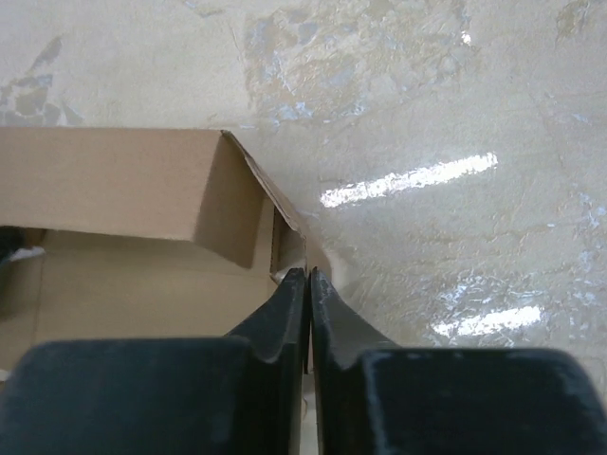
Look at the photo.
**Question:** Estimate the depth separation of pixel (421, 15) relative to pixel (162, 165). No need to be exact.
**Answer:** ~7 centimeters.

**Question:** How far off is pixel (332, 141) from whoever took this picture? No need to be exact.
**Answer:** ~23 centimeters.

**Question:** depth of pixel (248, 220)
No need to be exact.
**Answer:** ~21 centimeters.

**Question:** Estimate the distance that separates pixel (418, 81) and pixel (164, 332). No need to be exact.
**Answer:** ~23 centimeters.

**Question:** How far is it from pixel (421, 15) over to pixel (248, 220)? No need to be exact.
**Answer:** ~16 centimeters.

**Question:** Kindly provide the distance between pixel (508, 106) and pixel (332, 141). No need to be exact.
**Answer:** ~10 centimeters.

